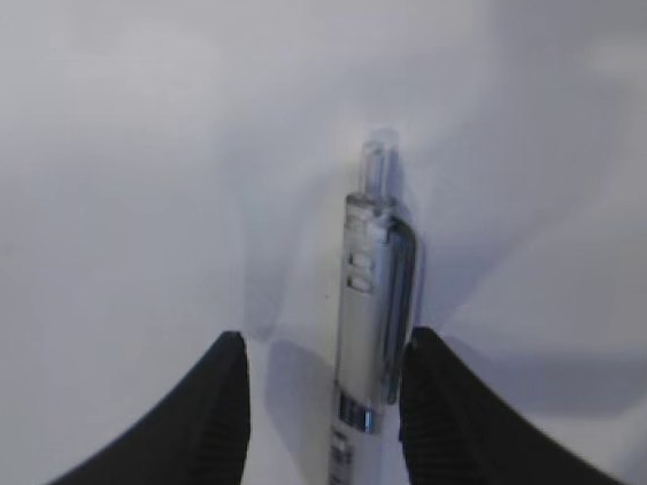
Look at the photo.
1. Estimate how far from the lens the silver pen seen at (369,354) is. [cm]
12.3 cm.
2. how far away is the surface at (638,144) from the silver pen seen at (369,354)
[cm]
7.1 cm.
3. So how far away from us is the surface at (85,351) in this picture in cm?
13.7 cm.
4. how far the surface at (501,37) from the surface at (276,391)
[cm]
9.3 cm.
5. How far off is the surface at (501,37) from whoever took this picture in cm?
11.4 cm.
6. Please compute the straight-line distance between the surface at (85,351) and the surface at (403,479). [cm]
8.3 cm.
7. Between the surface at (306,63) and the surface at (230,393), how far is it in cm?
6.7 cm.
